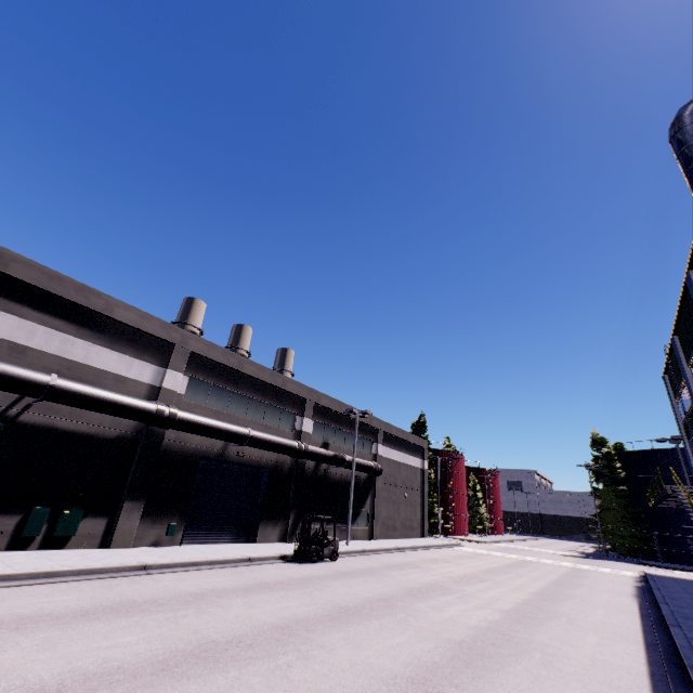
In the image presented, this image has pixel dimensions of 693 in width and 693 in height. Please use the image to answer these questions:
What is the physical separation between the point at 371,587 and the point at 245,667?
8894mm

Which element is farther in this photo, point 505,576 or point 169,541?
point 505,576

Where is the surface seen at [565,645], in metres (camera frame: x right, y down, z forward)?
(5.97, 8.15, 9.43)

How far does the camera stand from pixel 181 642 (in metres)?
7.34

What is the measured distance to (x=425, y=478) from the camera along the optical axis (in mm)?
41688

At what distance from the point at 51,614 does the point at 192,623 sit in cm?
322

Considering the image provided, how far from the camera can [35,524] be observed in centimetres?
1346

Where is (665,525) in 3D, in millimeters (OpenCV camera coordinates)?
(36094, 20283, 39219)

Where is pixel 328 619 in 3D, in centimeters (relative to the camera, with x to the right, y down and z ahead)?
(-50, 763, 966)

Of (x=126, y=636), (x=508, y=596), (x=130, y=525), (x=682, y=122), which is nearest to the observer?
(x=126, y=636)

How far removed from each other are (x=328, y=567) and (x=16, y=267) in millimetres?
19394

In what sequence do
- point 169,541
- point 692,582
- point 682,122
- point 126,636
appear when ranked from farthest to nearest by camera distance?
point 692,582 > point 169,541 > point 682,122 > point 126,636

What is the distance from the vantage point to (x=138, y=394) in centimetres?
1747

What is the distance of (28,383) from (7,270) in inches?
194

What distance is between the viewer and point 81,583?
10.8 meters

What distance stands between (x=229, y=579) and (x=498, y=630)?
9.35 meters

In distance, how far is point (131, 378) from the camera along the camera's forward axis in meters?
17.4

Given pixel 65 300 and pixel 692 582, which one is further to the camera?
pixel 692 582

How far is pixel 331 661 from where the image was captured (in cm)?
716

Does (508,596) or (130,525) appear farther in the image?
(130,525)

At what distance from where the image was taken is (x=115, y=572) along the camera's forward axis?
39.9ft

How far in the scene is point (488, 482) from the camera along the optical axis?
2810 inches

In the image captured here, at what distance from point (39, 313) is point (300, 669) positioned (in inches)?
654
